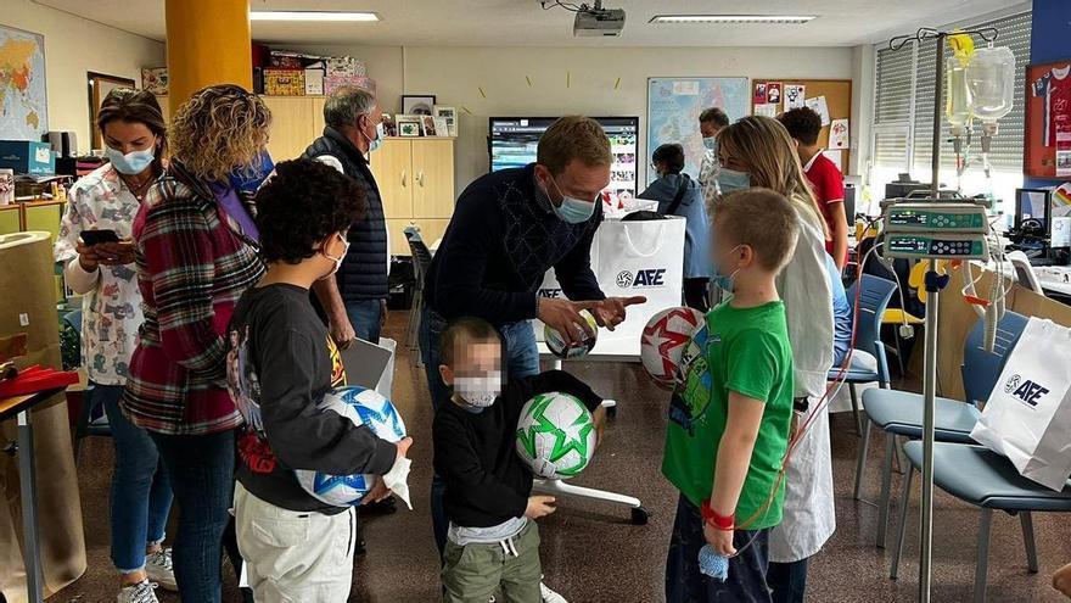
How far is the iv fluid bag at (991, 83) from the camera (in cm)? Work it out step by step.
Opposite edges: (991, 46), (991, 121)
Real size: about 30.0 cm
Apparent size = 121 - 46 = 75 px
Focal length: about 910 px
Depth = focal length * real size / apparent size = 910 * 30.0 / 75 = 364.0 cm
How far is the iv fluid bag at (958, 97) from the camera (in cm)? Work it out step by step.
Opposite edges: (955, 56), (955, 127)
Real size: about 23.0 cm
Apparent size = 127 - 56 = 71 px
Depth = focal length * real size / apparent size = 910 * 23.0 / 71 = 294.8 cm
